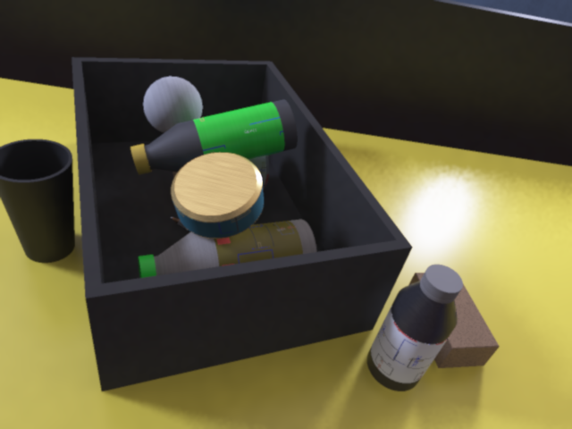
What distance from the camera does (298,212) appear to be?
591 mm

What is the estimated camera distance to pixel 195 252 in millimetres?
419

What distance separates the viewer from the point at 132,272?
0.471 meters

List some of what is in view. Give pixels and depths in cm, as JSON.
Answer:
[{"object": "bottle", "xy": [415, 329], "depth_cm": 36.8}, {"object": "ball", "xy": [172, 103], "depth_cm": 50.5}]

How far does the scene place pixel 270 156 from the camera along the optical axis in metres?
0.668

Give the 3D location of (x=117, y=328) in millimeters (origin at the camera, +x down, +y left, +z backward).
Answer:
(82, 121, -330)

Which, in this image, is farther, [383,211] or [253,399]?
[383,211]

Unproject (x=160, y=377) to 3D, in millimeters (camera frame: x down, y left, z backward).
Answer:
(140, 107, -392)

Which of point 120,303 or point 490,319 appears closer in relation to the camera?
point 120,303

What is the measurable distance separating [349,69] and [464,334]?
55.6 centimetres

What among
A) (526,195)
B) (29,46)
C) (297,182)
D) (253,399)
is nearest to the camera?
(253,399)

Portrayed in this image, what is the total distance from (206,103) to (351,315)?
375 mm

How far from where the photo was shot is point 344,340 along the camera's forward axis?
17.91 inches

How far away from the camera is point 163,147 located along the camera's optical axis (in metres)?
0.467

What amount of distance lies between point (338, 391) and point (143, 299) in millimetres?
199

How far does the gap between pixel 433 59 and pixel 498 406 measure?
613 millimetres

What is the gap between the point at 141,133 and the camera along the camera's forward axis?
64.5 cm

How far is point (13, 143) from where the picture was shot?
426mm
